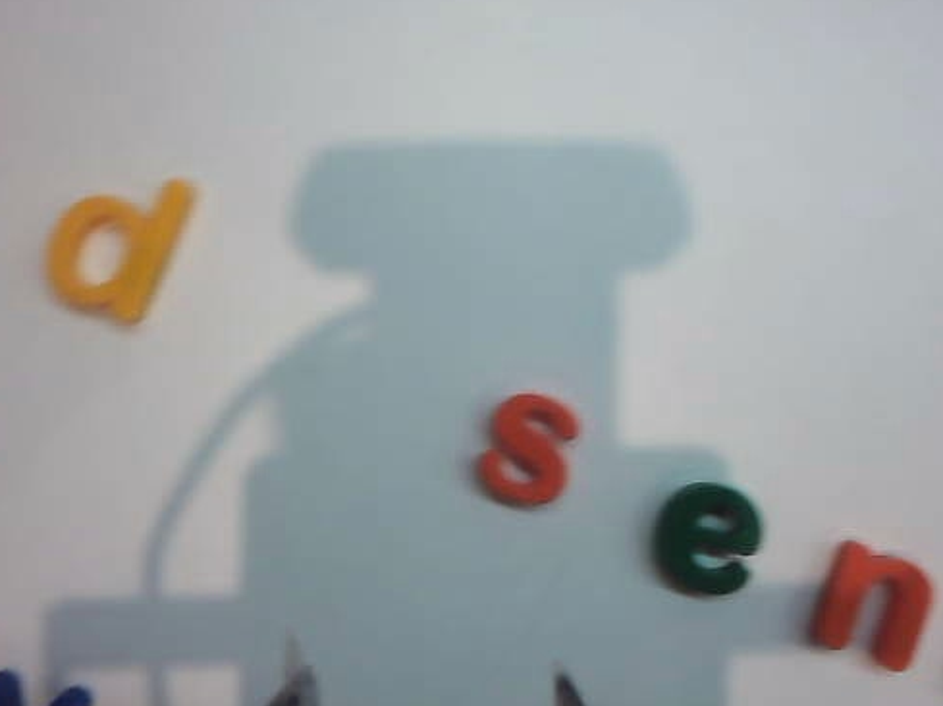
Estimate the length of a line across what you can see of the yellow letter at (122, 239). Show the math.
True span ≈ 2.3 cm
Edges: (64, 215), (167, 259)
Span in pixels = √((167 - 64)² + (259 - 215)²) = 112 px
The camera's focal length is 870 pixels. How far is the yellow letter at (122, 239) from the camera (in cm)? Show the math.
Distance from the camera = focal length · true span / span in pixels = 870 · 2.3 / 112 = 17.9 cm
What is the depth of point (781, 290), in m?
0.198
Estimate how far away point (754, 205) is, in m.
0.198
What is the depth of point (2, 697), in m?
0.184
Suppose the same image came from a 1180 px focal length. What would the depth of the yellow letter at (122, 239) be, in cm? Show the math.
Distance from the camera = focal length · true span / span in pixels = 1180 · 2.3 / 112 = 24.2 cm
